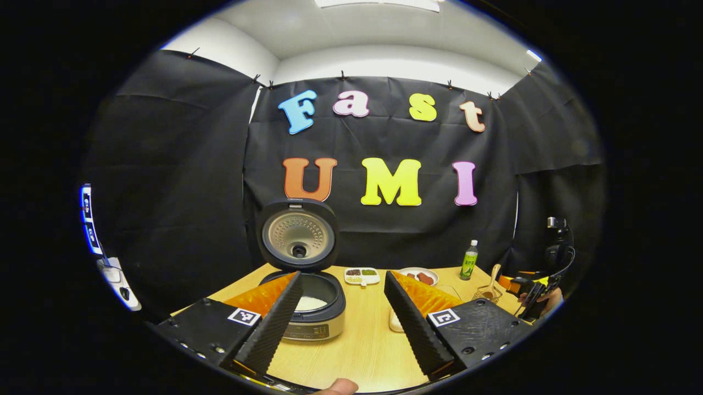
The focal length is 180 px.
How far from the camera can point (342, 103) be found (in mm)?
930

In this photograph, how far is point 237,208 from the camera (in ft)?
2.945

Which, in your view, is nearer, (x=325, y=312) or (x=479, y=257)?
(x=325, y=312)

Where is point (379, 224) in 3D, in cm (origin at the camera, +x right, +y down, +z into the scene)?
(16.1, 14.4, 92.8)

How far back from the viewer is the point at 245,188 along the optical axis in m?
0.946

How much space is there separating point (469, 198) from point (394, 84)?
0.955m

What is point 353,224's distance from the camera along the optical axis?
3.070ft

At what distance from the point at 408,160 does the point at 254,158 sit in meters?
0.919

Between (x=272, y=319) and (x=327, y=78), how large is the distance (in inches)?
53.78

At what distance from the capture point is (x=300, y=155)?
3.119 feet

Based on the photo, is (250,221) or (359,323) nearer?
(359,323)

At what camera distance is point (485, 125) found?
0.790 m

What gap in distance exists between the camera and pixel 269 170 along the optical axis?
3.107 feet

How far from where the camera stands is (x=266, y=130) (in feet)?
3.116

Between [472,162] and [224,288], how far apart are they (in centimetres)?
141.2

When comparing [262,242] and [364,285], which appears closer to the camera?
[262,242]

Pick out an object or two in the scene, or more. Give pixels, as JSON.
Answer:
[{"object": "table", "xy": [362, 351]}, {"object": "open cooker", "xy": [307, 302]}]

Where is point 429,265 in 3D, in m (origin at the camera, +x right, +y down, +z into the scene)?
(0.459, 0.426, 0.880)
